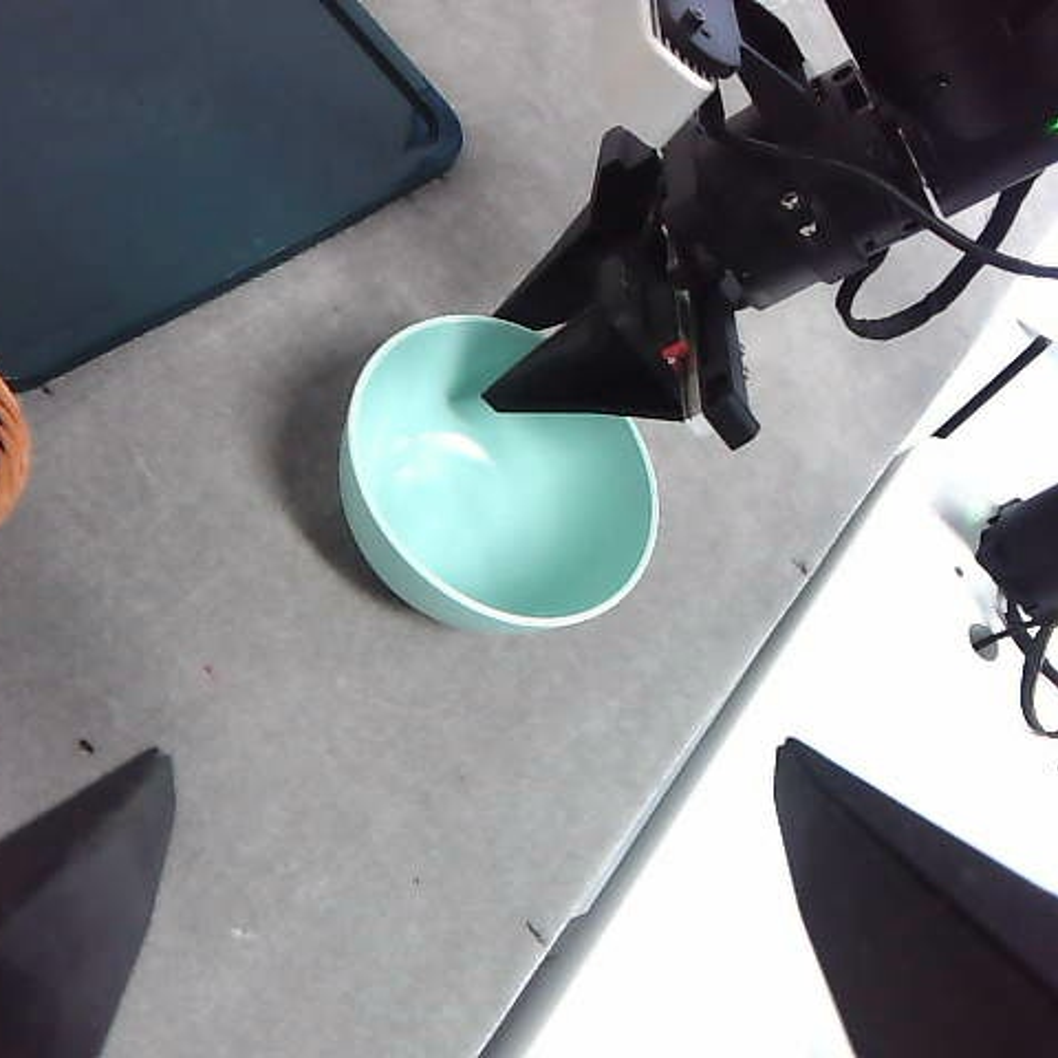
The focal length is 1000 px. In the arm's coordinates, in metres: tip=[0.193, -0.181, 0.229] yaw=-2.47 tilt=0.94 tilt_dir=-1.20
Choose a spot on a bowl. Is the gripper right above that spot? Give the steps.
Bowl: at (508, 523)
Going straight down, the gripper lands at: (209, 973)
Gap right in the picture ≈ 0.095 m
Gap up in the picture ≈ 0.167 m
Picture right, in the arm's axes = (cos(yaw), sin(yaw)) = (cos(-2.47), sin(-2.47)) = (-0.783, -0.622)
Picture up, in the arm's axes = (-sin(yaw), cos(yaw)) = (0.622, -0.783)
Move = gap right * picture right + gap up * picture up = 0.095 * (-0.783, -0.622) + 0.167 * (0.622, -0.783) = (0.029, -0.190) m
New position = tip + move = (0.193, -0.181) + (0.029, -0.190) = (0.222, -0.371) m
Length of the move = sqrt(0.029^2 + (-0.190)^2) = 0.192 m
Lined up (within 0.02 m)? 0.192 >= 0.02, so no
